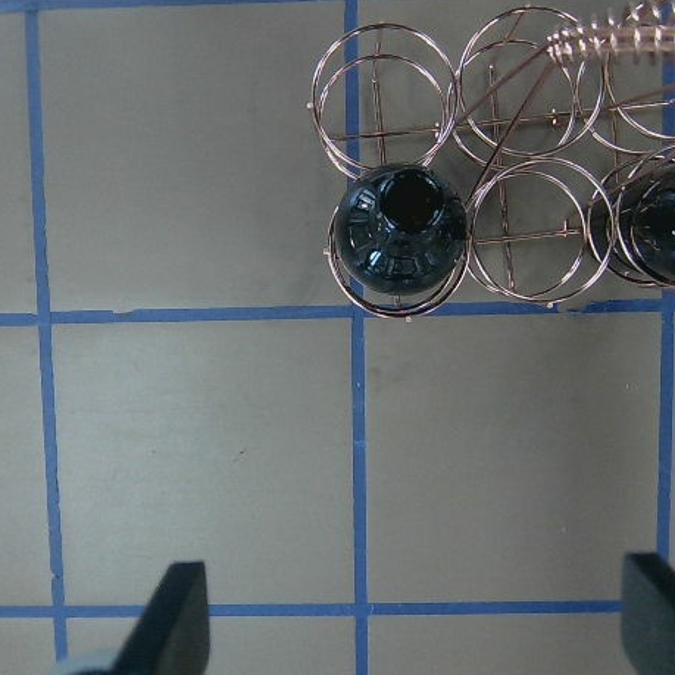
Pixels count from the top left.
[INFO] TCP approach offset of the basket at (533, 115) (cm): 36.8
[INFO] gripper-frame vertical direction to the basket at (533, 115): up
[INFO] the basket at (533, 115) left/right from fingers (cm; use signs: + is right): +11.8
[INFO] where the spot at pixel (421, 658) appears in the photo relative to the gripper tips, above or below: below
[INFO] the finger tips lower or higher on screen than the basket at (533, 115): lower
